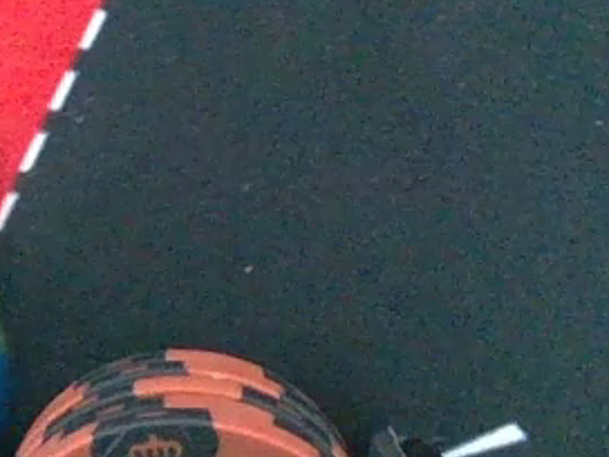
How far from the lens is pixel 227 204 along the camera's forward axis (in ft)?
0.321

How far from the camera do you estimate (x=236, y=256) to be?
0.098 m

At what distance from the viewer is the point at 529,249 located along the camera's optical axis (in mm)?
103

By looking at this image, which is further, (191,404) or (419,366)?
(419,366)

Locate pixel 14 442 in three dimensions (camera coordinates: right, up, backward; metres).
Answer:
(-0.033, -0.024, -0.096)

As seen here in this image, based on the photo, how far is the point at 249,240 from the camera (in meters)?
0.098

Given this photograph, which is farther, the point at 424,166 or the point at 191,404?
the point at 424,166

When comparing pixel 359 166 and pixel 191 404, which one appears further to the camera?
pixel 359 166

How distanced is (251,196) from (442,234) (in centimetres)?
2.2

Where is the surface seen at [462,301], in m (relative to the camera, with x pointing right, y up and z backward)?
(0.017, -0.008, -0.102)

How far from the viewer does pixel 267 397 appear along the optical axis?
3.40 inches

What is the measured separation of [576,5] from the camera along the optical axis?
0.101 metres

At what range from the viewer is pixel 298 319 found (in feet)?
0.327

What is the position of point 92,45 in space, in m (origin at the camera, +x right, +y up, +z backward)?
(-0.024, 0.020, -0.094)

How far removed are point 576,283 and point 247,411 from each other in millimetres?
43

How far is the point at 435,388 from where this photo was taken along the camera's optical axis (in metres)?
0.102

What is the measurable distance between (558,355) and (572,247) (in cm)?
1.2

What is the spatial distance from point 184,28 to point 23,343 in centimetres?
4.0

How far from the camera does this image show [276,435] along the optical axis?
3.06 inches

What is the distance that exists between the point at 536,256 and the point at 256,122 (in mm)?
35

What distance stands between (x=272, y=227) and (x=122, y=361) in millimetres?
22
